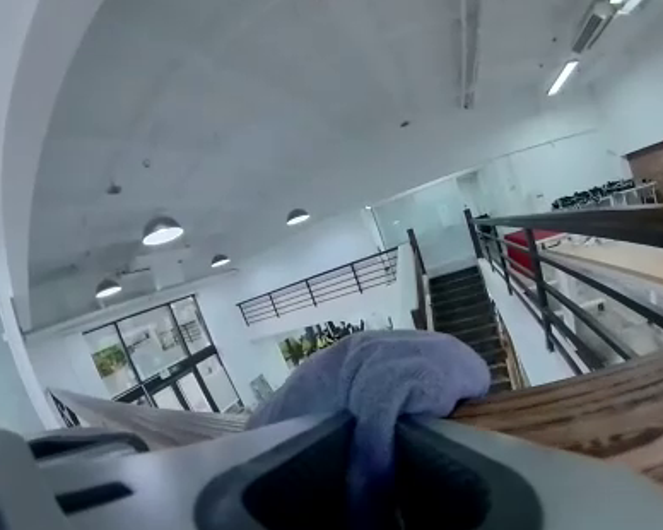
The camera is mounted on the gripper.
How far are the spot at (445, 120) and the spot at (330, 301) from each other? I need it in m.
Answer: 5.640m
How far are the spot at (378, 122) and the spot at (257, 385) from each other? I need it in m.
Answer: 8.974m
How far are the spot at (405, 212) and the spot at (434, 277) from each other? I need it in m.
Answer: 2.626m
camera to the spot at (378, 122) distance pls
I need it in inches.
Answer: 204.7in
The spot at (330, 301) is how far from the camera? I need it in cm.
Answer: 752.4cm
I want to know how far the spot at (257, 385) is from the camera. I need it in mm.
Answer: 8668mm
